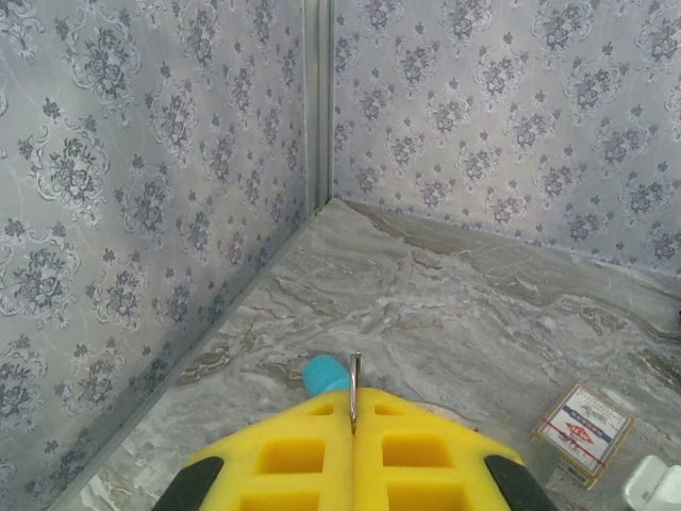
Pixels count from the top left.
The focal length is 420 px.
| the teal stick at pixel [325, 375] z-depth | 39 cm |
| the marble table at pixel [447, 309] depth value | 53 cm |
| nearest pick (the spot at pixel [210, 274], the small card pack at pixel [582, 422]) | the small card pack at pixel [582, 422] |
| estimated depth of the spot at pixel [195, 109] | 42 cm |
